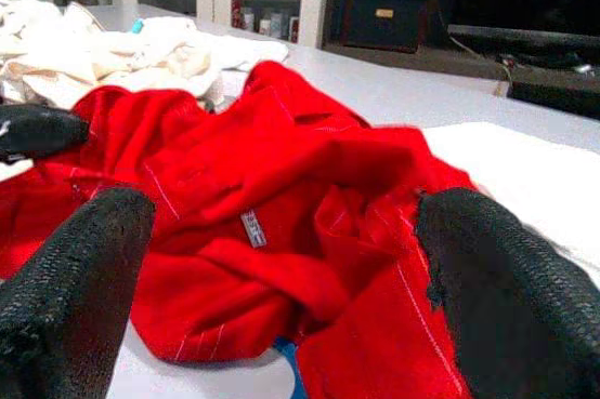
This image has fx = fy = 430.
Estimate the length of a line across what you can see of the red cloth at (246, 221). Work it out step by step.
Real size: about 15.5 cm
Endpoints: (186, 362), (307, 84)
Apparent size = sqrt((307 - 186)^2 + (362 - 84)^2) = 303 px
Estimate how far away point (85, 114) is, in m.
0.25
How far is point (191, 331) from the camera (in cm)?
18.5
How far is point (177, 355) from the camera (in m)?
0.19
